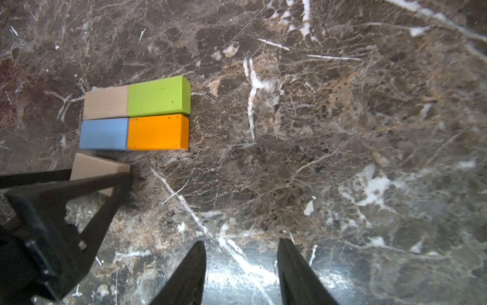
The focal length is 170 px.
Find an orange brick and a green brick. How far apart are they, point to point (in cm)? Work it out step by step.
Orange brick: at (159, 132), depth ≈ 15.6 cm
Green brick: at (161, 96), depth ≈ 15.8 cm
Difference in the image plane ≈ 3.1 cm
Depth difference = 15.8 - 15.6 = 0.2 cm
Distance = √(difference in the image plane² + depth difference²) = √(3.1² + 0.2²) = 3.1 cm
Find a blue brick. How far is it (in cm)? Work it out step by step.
Location: (104, 134)
Opposite edges: (103, 149), (104, 119)
Size in pixels = √((104 - 103)² + (149 - 119)²) = 30 px
True size ≈ 2.9 cm
Depth = focal length × true size / size in pixels = 170 × 2.9 / 30 = 16.4 cm
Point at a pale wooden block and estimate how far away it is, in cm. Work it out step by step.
Location: (105, 102)
Opposite edges: (104, 88), (106, 118)
Size in pixels = √((106 - 104)² + (118 - 88)²) = 30 px
True size ≈ 3.0 cm
Depth = focal length × true size / size in pixels = 170 × 3.0 / 30 = 17.0 cm
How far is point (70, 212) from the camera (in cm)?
19.2
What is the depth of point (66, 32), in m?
0.22
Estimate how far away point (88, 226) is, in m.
0.14
